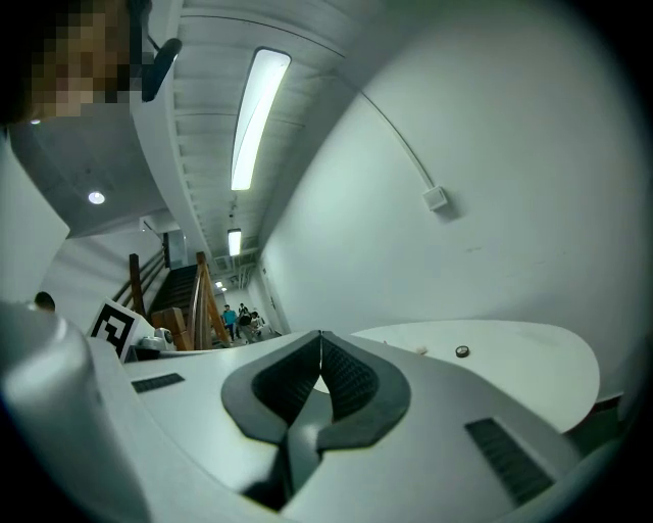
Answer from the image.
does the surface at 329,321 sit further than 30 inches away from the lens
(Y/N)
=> Y.
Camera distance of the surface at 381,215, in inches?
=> The depth is 34.1 inches.
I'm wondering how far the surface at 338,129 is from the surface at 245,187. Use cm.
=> About 98.9 centimeters, straight-line.
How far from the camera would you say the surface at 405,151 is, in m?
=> Close to 0.643 meters.
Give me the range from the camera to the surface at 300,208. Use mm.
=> The depth is 1616 millimeters.
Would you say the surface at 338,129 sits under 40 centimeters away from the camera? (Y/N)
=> N.
